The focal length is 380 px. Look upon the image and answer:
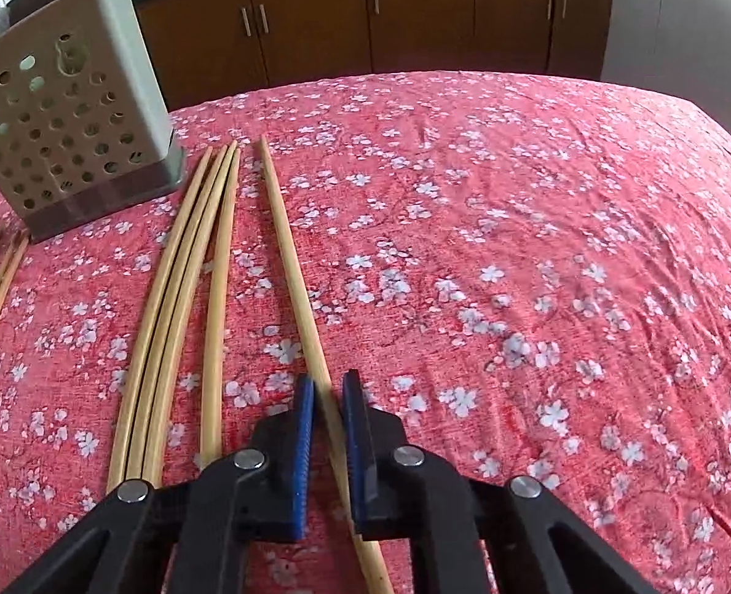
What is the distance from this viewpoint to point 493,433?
0.119m

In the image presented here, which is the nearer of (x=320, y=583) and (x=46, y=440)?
(x=320, y=583)

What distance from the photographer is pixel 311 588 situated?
9.0 cm

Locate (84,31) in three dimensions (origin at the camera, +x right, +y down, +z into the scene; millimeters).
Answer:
(-135, -133, 113)

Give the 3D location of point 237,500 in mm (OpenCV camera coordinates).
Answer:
(-25, 41, 65)

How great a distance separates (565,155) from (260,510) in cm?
26.6

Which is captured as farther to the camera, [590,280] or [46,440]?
[590,280]

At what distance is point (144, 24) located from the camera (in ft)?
2.740

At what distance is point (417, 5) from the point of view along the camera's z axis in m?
1.034

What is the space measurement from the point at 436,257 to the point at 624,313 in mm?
94

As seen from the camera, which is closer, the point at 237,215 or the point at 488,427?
the point at 488,427

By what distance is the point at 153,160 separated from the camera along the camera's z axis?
191mm

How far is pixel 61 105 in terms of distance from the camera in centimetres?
13.8

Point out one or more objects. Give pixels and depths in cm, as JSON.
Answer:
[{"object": "desk", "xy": [543, 272], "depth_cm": 16.0}]

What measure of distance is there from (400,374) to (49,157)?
231 mm

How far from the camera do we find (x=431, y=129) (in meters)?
0.242

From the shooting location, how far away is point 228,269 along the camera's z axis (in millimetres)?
165

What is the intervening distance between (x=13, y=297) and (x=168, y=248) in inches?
4.99
